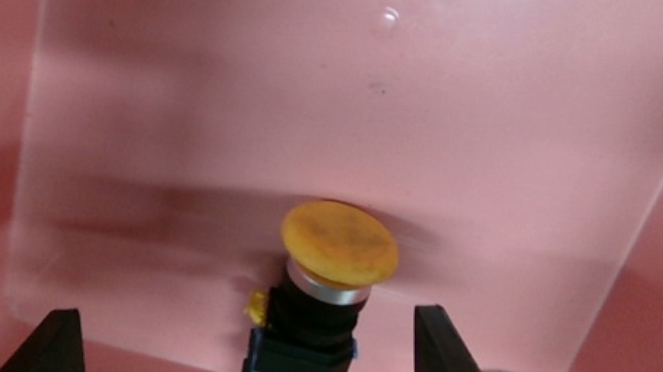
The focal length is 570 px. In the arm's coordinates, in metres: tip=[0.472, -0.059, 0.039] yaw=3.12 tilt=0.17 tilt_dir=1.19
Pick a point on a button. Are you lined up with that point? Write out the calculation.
Button: at (319, 331)
Spot straight below the gripper: (262, 250)
Offset right in the image: about 0.020 m
Offset up in the image: about -0.014 m
Image right, in the arm's axes = (cos(yaw), sin(yaw)) = (cos(3.12), sin(3.12)) = (-1.000, 0.022)
Image up, in the arm's axes = (-sin(yaw), cos(yaw)) = (-0.022, -1.000)
Move = offset right * image right + offset up * image up = 0.020 * (-1.000, 0.022) + (-0.014) * (-0.022, -1.000) = (-0.020, 0.014) m
Goal = tip + move = (0.472, -0.059) + (-0.020, 0.014) = (0.452, -0.045) m
Length of the move = sqrt((-0.020)^2 + 0.014^2) = 0.024 m
Lined up (within 0.02 m)? 0.024 >= 0.02, so no
